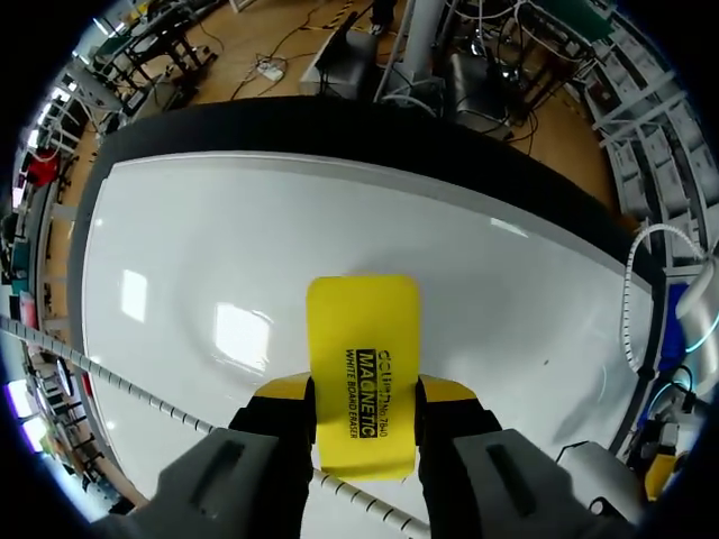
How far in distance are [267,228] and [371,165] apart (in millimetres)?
85

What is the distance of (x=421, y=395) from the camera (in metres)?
0.086

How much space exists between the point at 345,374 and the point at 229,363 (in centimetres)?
11.1

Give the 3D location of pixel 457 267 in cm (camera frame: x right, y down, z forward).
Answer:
(6.3, -0.5, 15.4)

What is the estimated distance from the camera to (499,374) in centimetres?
15.1

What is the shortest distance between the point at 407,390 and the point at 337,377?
3.0 cm

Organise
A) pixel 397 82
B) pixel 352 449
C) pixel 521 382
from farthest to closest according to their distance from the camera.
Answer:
pixel 397 82 → pixel 521 382 → pixel 352 449

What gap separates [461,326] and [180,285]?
0.217 m

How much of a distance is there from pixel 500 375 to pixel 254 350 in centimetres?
18.5

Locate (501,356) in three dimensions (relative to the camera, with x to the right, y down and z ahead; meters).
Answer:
(0.104, 0.062, 0.152)

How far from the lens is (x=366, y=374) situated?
91mm

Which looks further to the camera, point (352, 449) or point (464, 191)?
point (464, 191)

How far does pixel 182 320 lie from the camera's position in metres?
0.147

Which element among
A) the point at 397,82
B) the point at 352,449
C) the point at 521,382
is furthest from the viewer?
the point at 397,82

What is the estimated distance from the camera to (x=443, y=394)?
80mm

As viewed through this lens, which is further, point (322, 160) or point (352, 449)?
point (322, 160)

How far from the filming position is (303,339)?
0.489 feet

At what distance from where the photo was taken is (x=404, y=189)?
0.155m

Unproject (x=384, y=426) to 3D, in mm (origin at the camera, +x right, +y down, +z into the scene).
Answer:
(8, 66, 88)

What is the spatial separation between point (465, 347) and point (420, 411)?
0.278ft

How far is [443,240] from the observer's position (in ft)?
0.505

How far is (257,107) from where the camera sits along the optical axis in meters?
0.160
